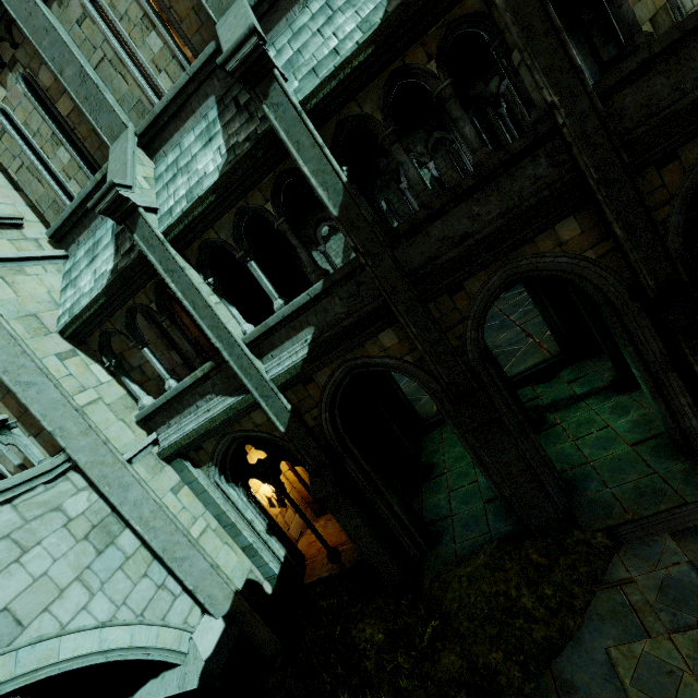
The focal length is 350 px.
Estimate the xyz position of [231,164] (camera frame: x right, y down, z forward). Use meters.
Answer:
(-1.90, -3.00, 5.66)

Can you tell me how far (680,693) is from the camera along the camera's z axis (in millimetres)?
4047

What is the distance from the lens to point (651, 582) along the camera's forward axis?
507 cm

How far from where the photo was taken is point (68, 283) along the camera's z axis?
780 cm

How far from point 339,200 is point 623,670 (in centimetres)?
749

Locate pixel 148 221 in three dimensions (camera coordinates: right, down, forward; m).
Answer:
(-3.51, -2.23, 6.12)

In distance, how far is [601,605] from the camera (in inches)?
206

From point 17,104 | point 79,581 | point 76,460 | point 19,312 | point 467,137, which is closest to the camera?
point 467,137

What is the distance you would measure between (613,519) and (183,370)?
33.4 ft

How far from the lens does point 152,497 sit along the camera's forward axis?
6773 millimetres

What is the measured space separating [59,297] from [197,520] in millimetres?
5885

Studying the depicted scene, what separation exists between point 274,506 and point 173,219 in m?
7.82

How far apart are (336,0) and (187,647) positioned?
453 inches

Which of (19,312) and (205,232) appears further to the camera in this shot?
(19,312)

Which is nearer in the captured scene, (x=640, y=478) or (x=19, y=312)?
(x=640, y=478)

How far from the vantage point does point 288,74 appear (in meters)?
5.55

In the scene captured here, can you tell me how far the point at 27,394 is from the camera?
620 centimetres

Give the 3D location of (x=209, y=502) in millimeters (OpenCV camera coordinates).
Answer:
(-3206, 3533, 8047)

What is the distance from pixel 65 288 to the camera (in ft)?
25.5

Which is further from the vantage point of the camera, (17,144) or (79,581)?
(17,144)

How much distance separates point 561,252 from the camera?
5340 millimetres

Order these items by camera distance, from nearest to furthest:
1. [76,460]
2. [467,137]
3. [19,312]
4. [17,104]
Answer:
[467,137]
[76,460]
[19,312]
[17,104]

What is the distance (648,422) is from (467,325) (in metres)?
4.78
